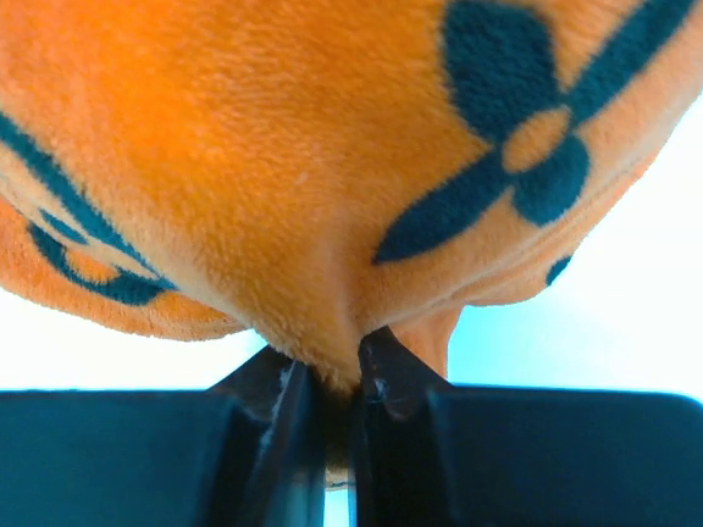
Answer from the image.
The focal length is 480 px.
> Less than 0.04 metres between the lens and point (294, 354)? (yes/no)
no
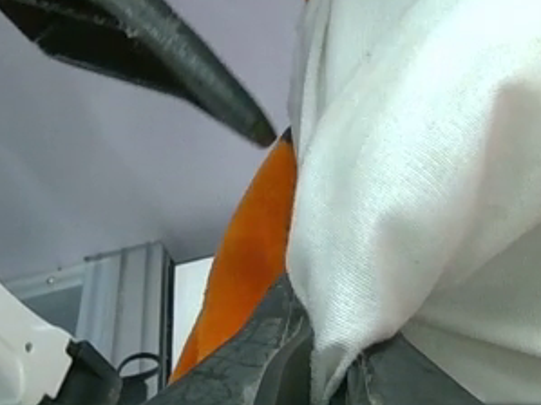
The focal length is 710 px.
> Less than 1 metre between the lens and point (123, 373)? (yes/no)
yes
